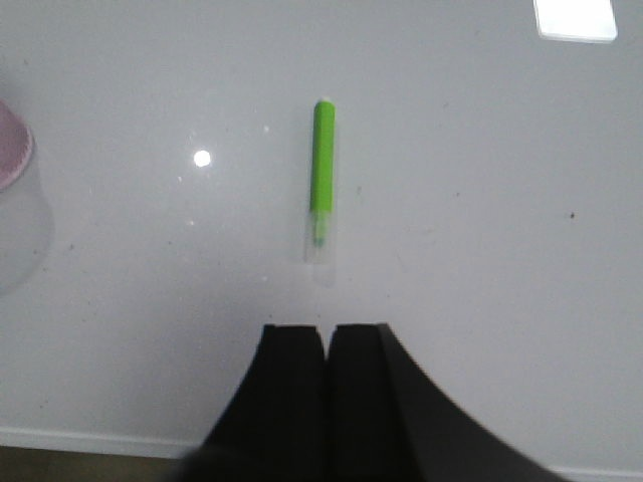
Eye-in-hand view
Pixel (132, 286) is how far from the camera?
32.9 cm.
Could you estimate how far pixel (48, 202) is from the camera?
35.3 cm.
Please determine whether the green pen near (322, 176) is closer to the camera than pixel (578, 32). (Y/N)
Y.
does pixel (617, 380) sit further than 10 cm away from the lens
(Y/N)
Y.
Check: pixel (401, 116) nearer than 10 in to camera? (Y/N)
N.
